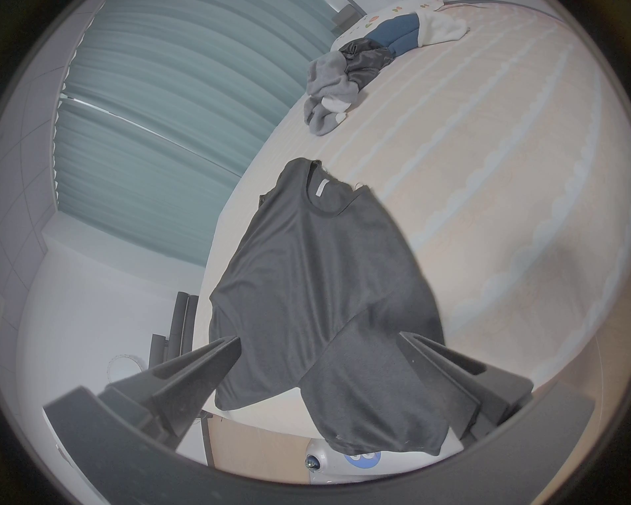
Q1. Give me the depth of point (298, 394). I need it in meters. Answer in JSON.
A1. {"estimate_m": 0.185}

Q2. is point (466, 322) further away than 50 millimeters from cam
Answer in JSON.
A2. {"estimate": true}

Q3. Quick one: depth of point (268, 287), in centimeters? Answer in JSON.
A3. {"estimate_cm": 31.8}

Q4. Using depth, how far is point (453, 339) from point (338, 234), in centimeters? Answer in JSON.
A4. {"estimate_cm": 17.0}

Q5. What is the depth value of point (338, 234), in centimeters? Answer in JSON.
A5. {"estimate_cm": 22.4}

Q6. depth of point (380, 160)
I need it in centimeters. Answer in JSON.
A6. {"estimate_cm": 21.5}

